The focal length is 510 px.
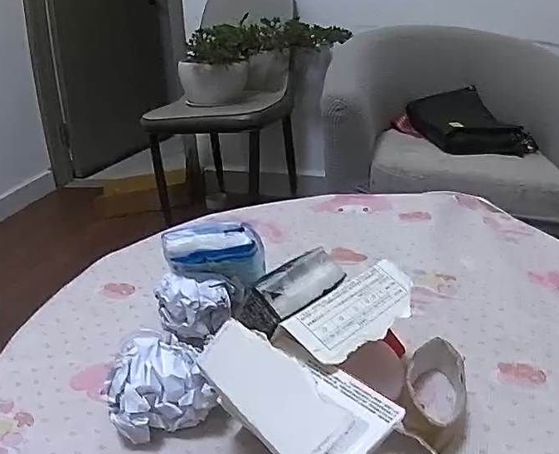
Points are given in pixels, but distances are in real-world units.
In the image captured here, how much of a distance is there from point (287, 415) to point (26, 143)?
244.1cm

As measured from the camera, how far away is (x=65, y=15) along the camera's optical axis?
2.243 m

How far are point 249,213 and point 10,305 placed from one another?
1241 mm

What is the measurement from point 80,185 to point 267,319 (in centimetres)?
240.3

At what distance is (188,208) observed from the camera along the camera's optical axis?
6.299ft

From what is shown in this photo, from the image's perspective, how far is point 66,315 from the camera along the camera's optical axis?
1.108 feet

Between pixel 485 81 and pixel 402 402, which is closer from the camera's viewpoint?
pixel 402 402

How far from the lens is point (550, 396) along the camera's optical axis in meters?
0.235

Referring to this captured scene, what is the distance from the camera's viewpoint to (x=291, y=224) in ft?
1.470

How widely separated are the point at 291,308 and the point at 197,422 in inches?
2.82

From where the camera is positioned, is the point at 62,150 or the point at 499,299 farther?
the point at 62,150

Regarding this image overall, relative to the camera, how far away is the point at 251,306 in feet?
0.747

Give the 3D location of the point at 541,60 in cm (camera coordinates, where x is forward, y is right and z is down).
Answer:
(127.4, 72.9, -51.8)

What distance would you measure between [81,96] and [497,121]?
201.9cm

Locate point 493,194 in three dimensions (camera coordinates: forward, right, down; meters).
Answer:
(1.063, 0.469, -0.089)

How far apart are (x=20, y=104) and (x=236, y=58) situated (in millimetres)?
1297

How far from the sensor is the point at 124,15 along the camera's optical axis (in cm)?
261.1

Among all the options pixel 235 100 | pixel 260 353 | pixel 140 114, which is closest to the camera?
pixel 260 353

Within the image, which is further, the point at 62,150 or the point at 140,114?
the point at 140,114

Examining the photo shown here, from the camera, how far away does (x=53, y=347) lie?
30.3 cm

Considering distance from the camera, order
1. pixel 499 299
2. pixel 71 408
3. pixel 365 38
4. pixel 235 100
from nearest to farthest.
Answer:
pixel 71 408
pixel 499 299
pixel 365 38
pixel 235 100

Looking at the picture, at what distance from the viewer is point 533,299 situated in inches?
12.70

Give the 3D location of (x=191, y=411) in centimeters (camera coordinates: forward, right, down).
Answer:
(22.3, -4.2, 8.4)
